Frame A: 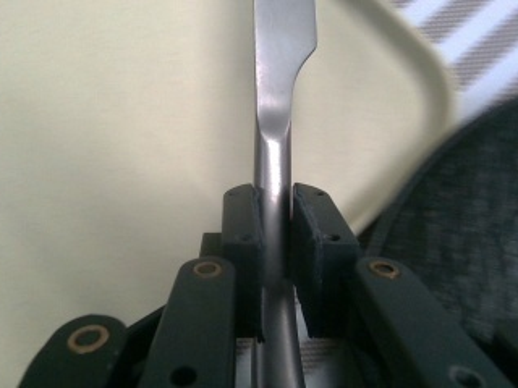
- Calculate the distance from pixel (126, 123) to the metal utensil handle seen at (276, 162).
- 81 millimetres
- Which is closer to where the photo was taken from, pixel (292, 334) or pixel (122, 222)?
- Pixel (292, 334)
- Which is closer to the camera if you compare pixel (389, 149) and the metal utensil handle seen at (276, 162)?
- The metal utensil handle seen at (276, 162)
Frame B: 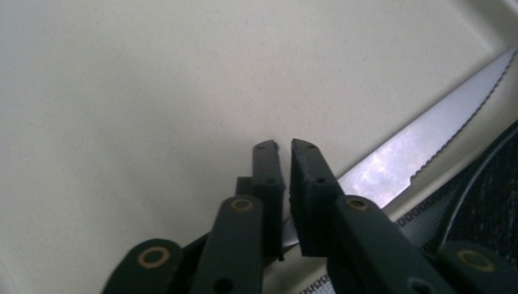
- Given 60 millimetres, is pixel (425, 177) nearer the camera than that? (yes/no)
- No
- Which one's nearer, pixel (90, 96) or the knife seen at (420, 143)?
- The knife seen at (420, 143)
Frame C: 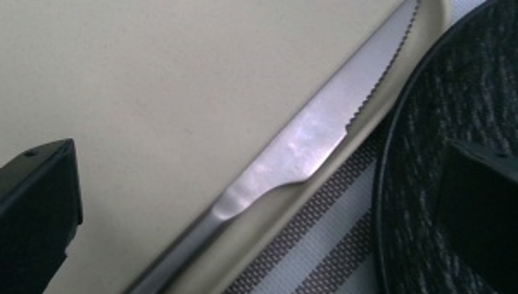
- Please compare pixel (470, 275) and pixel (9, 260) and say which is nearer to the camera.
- Pixel (9, 260)
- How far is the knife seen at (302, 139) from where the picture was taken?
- 156 millimetres
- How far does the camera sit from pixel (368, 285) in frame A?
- 67 millimetres
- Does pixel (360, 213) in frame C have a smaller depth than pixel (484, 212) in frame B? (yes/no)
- No
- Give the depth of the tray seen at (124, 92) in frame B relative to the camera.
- 135 millimetres
